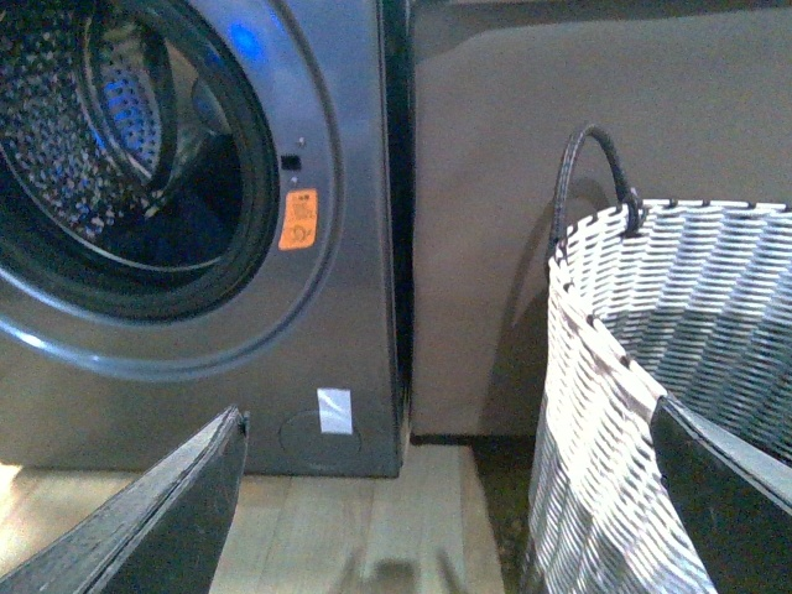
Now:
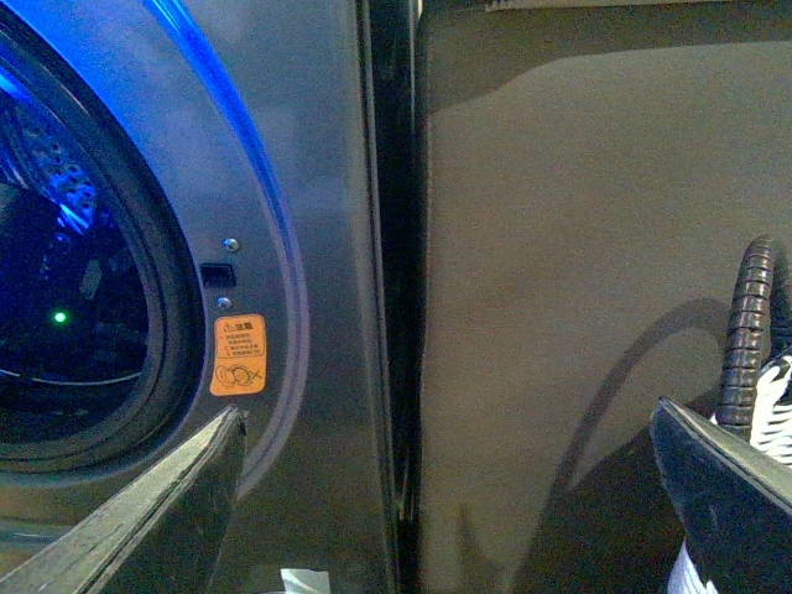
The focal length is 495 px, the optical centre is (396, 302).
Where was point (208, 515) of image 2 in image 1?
on the gripper
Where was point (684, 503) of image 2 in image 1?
on the gripper
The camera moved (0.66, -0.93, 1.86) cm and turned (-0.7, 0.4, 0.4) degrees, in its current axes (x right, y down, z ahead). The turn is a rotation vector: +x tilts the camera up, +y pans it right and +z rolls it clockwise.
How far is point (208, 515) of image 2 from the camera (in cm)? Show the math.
In image 1: it moves with the camera, so can't triangulate
Depth by eye ≈ 8.4 cm
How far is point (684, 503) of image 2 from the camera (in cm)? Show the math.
In image 1: it moves with the camera, so can't triangulate
Depth by eye ≈ 9.0 cm
